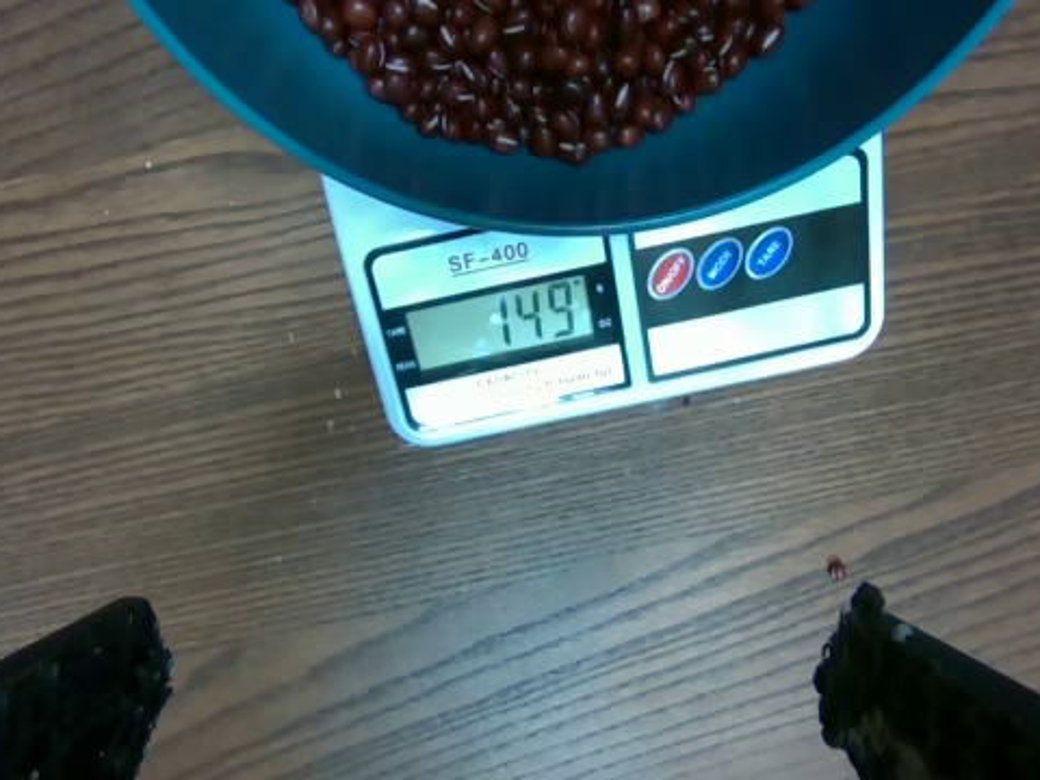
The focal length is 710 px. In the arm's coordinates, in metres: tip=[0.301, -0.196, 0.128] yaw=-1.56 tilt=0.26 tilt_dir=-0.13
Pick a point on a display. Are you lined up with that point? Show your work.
Display: pixel (534, 315)
Where the gripper would land: (492, 423)
Offset right in the image ≈ 0.012 m
Offset up in the image ≈ 0.033 m
Image right, in the arm's axes = (cos(yaw), sin(yaw)) = (cos(-1.56), sin(-1.56)) = (0.011, -1.000)
Image up, in the arm's axes = (-sin(yaw), cos(yaw)) = (1.000, 0.011)
Move = offset right × image right + offset up × image up = 0.012 × (0.011, -1.000) + 0.033 × (1.000, 0.011) = (0.033, -0.012) m
Goal = tip + move = (0.301, -0.196) + (0.033, -0.012) = (0.334, -0.208) m
Distance to move = √(0.033² + (-0.012)²) = 0.035 m
Lined up (within 0.02 m)? 0.035 ≥ 0.02, so no
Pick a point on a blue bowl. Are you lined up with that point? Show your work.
Blue bowl: pixel (865, 55)
Where the gripper would land: (492, 423)
Offset right in the image ≈ 0.071 m
Offset up in the image ≈ 0.089 m
Image right, in the arm's axes = (cos(yaw), sin(yaw)) = (cos(-1.56), sin(-1.56)) = (0.011, -1.000)
Image up, in the arm's axes = (-sin(yaw), cos(yaw)) = (1.000, 0.011)
Move = offset right × image right + offset up × image up = 0.071 × (0.011, -1.000) + 0.089 × (1.000, 0.011) = (0.090, -0.070) m
Goal = tip + move = (0.301, -0.196) + (0.090, -0.070) = (0.391, -0.266) m
Distance to move = √(0.090² + (-0.070)²) = 0.114 m
Lined up (within 0.02 m)? 0.114 ≥ 0.02, so no
